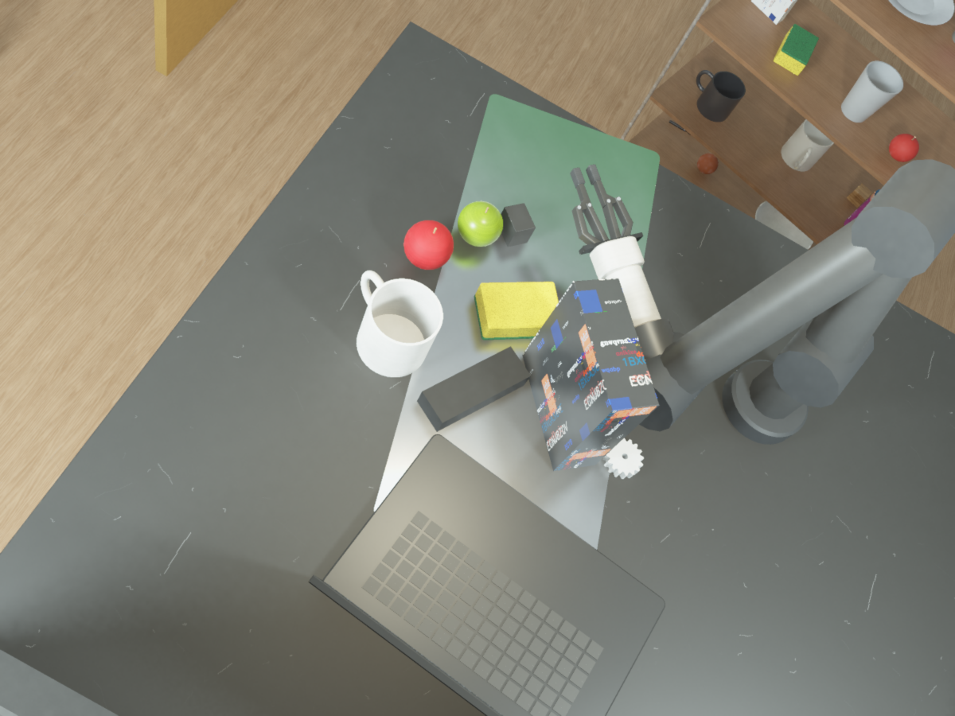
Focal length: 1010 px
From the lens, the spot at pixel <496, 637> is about 1.127 m away.
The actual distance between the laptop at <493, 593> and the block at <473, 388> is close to 0.246 m.
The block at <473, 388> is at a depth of 1.235 m.
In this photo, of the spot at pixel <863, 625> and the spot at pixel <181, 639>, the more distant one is the spot at pixel <863, 625>.
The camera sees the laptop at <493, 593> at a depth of 1.148 m.
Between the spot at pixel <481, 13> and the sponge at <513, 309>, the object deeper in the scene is the spot at pixel <481, 13>.
